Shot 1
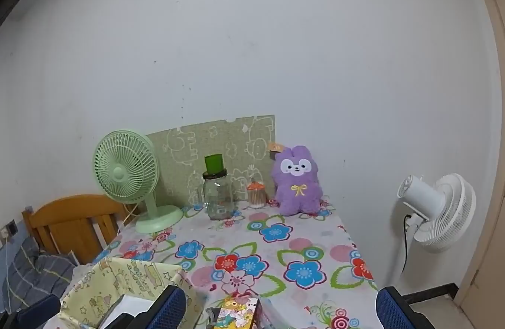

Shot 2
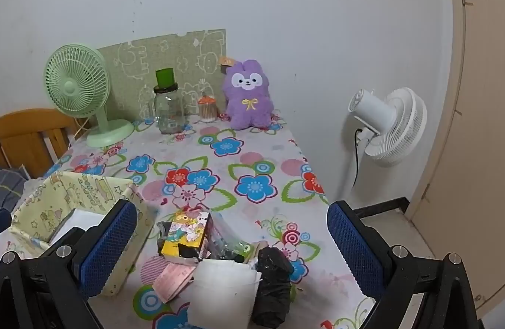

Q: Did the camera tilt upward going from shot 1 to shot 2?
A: No.
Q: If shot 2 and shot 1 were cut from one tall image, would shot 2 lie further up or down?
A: Down.
